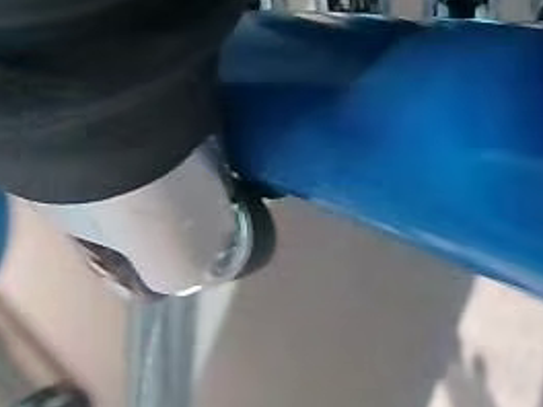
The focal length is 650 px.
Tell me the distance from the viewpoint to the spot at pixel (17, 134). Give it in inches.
Somewhere near 2.8 inches.
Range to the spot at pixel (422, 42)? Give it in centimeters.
8.8 centimeters from the camera.
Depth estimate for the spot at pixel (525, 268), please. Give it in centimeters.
About 8.1 centimeters.
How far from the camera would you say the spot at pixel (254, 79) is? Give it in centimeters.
I'd estimate 10.9 centimeters.
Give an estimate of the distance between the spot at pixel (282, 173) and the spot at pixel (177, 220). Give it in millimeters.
It comes to 19 millimeters.
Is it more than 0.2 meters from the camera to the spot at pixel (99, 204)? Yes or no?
No.
